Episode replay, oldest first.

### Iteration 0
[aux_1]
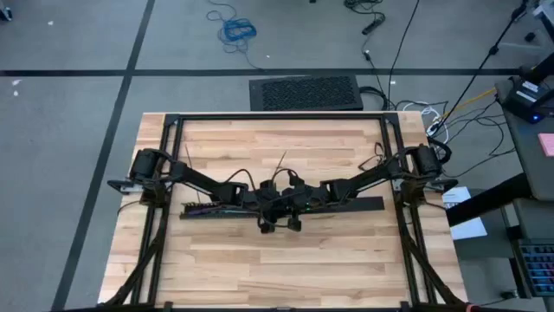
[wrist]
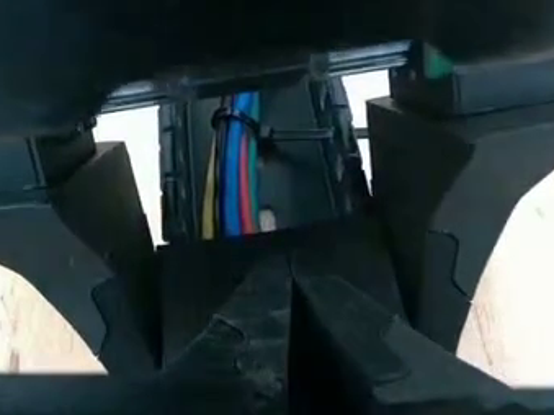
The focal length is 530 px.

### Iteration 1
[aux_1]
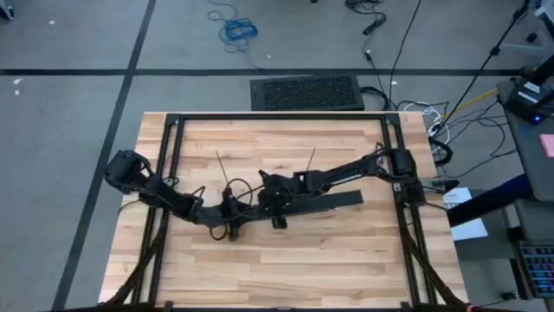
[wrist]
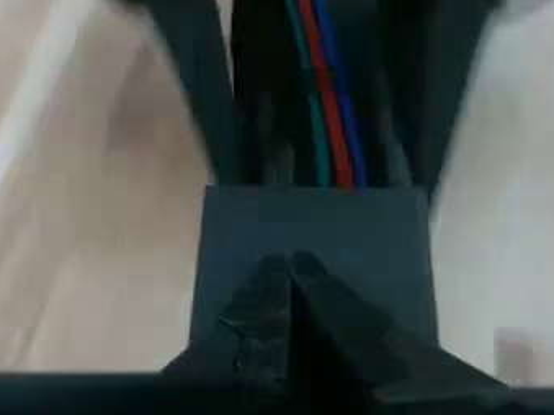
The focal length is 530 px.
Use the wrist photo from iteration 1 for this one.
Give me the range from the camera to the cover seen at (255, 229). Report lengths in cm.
12.4
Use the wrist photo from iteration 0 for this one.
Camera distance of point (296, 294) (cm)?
8.7
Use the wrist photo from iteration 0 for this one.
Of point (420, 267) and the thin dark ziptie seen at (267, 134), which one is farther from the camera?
thin dark ziptie seen at (267, 134)
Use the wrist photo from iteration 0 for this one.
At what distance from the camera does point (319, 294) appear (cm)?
8.5
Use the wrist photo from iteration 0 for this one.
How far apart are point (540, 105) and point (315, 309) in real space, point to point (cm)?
4.7
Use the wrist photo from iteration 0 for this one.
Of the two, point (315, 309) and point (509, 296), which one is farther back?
point (509, 296)
